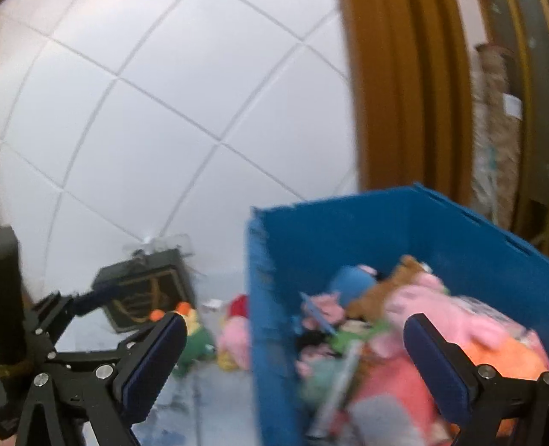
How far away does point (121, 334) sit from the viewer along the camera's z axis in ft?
2.124

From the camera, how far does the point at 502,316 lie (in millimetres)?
244

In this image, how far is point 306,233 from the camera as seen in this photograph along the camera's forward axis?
583 millimetres

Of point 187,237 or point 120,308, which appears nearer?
point 120,308

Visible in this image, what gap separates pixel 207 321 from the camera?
2.228 ft

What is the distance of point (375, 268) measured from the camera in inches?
24.82

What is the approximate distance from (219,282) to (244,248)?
0.144 meters

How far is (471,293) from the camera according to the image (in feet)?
1.262

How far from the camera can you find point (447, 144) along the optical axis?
2.452ft

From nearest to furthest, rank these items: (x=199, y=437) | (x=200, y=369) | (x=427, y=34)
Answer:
(x=199, y=437) → (x=200, y=369) → (x=427, y=34)

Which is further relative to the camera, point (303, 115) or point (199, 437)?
point (303, 115)

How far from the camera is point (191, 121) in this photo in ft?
2.391

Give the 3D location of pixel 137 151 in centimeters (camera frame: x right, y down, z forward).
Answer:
(-42.9, -22.4, 72.2)

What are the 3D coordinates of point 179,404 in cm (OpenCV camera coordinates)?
(-21.1, 37.7, 43.4)

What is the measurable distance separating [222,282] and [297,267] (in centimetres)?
35.2

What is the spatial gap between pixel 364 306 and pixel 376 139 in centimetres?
52.0

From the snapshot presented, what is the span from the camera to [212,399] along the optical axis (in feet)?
1.462

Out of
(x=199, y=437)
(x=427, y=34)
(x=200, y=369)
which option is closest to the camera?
(x=199, y=437)

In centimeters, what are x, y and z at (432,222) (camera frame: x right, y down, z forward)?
(34.6, -0.5, 50.8)

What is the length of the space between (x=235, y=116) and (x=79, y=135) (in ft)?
1.734

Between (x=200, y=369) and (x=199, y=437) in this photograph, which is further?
(x=200, y=369)

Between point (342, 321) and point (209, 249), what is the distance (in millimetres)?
527

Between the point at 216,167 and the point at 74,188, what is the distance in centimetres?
51.5
